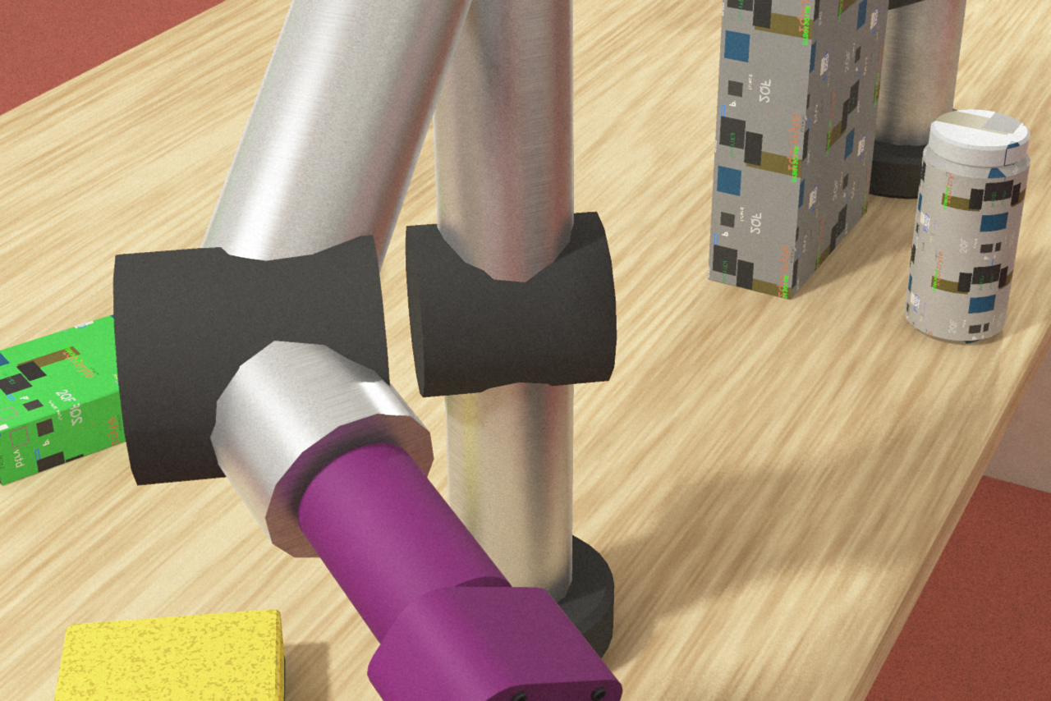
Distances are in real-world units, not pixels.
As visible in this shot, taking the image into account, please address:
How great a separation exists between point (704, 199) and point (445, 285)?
61.9 centimetres

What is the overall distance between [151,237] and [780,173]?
0.47 meters

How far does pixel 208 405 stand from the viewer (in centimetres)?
57.2

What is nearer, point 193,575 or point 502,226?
point 502,226

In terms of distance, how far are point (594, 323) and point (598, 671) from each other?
293 mm

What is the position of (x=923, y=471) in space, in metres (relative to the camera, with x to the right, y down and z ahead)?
(0.237, 0.072, 1.042)

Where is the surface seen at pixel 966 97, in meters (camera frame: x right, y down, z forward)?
(0.388, -0.223, 1.533)

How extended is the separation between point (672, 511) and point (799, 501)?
0.07 metres

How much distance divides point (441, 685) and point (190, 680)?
37.9 cm

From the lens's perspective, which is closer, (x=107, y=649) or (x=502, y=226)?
(x=502, y=226)

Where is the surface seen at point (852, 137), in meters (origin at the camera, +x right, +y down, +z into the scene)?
(0.236, -0.153, 1.257)

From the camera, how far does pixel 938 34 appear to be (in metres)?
1.32

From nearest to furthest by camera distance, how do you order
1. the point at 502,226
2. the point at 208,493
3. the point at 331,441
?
the point at 331,441
the point at 502,226
the point at 208,493

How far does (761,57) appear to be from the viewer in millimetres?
1147

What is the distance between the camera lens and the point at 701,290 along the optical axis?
123.6 centimetres

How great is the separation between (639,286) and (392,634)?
757 millimetres

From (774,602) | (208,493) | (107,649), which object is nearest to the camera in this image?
(107,649)

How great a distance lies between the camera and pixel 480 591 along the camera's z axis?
0.52 metres

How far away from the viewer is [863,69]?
4.065ft

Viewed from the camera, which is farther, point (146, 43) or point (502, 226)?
point (146, 43)

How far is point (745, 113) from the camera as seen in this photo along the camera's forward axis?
1.17m

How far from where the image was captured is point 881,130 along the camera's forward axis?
1.36 metres

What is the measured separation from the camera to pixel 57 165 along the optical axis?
1.42 meters
